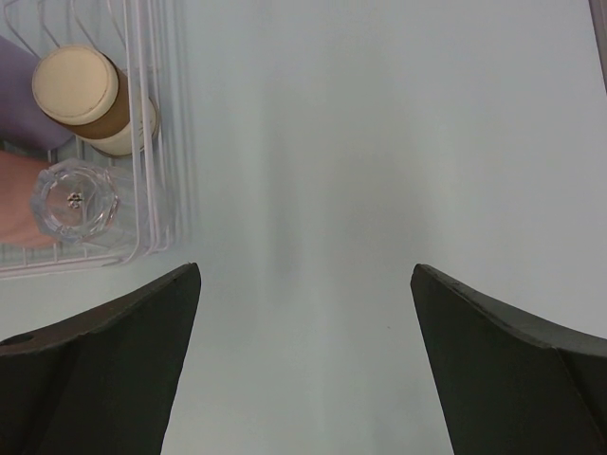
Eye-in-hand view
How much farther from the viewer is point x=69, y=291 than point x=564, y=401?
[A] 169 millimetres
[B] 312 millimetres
B

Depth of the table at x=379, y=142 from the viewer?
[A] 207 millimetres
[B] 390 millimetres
B

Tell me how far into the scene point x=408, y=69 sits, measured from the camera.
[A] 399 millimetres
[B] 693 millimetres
A

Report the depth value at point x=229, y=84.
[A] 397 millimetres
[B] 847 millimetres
A

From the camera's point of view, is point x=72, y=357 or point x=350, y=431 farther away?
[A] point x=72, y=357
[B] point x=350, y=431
B

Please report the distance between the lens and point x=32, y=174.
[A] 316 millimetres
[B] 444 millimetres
A

